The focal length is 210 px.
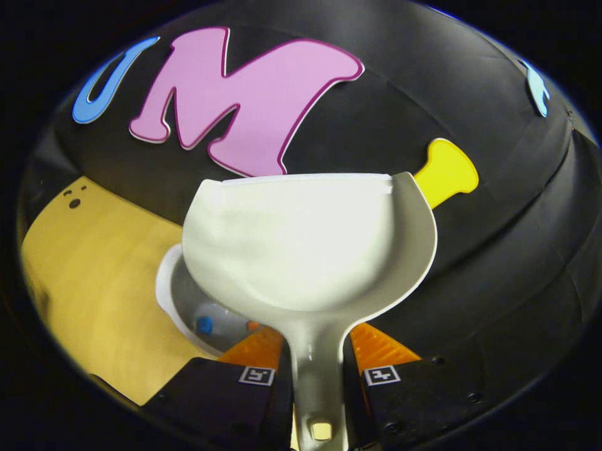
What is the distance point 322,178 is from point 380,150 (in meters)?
0.153

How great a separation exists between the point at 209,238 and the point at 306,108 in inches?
8.66

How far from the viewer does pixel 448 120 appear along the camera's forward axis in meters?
0.194

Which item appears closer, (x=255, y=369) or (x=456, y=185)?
(x=255, y=369)

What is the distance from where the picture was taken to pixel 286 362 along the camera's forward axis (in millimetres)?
77

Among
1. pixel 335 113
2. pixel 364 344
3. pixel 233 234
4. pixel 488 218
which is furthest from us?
pixel 488 218

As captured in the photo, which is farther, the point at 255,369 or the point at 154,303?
the point at 154,303

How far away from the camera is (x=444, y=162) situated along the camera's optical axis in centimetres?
24.6

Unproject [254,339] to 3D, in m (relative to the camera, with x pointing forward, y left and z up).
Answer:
(0.102, 0.030, -0.078)

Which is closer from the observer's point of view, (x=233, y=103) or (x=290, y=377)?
(x=290, y=377)

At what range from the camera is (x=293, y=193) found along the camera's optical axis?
0.174 m

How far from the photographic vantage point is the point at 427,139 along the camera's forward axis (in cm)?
23.0

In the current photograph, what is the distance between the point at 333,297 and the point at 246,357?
3.25 inches

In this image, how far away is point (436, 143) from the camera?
0.229 meters

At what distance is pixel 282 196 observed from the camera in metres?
0.174

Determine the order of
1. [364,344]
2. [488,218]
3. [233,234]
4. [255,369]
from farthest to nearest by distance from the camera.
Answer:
[488,218] → [233,234] → [364,344] → [255,369]

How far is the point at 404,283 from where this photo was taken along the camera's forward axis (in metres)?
0.122

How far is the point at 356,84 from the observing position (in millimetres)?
190

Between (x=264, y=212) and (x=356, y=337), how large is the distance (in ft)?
0.430

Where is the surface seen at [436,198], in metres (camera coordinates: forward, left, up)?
(0.299, -0.241, 0.057)

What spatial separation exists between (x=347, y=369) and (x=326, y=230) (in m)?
0.117

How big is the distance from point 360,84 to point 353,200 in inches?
7.30

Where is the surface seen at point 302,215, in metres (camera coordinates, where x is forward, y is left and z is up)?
(0.167, -0.001, 0.009)
